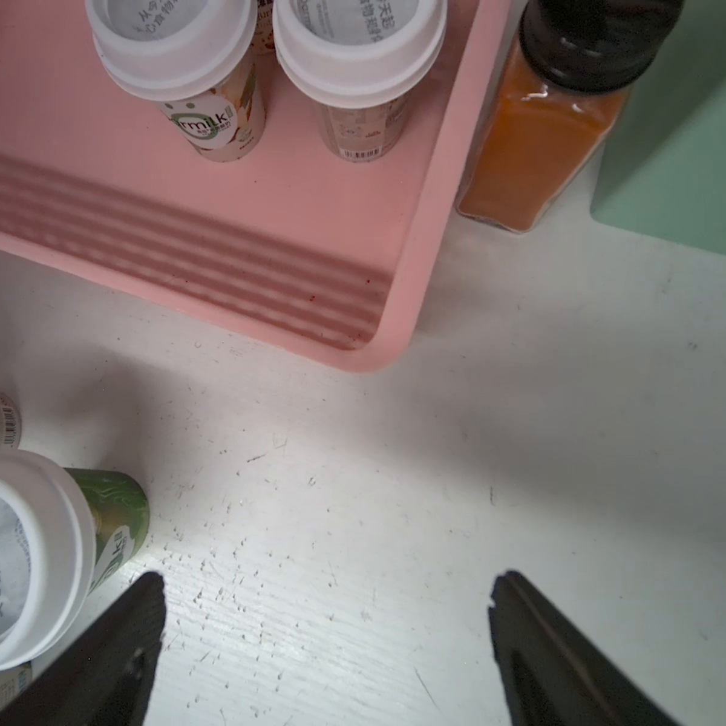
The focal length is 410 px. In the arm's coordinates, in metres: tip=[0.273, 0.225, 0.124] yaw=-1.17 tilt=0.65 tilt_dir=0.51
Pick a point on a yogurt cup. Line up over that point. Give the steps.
Yogurt cup: pixel (355, 49)
Where the gripper would land: (346, 510)
Gap right in the picture: about 0.006 m
Gap up in the picture: about 0.169 m
Picture right, in the arm's axes = (cos(yaw), sin(yaw)) = (cos(-1.17), sin(-1.17)) = (0.390, -0.921)
Picture up, in the arm's axes = (-sin(yaw), cos(yaw)) = (0.921, 0.390)
Move = gap right * picture right + gap up * picture up = 0.006 * (0.390, -0.921) + 0.169 * (0.921, 0.390) = (0.158, 0.060) m
Goal = tip + move = (0.273, 0.225) + (0.158, 0.060) = (0.431, 0.285) m
Distance to move = sqrt(0.158^2 + 0.060^2) = 0.169 m
Lined up before the move (within 0.02 m)? 0.169 >= 0.02, so no
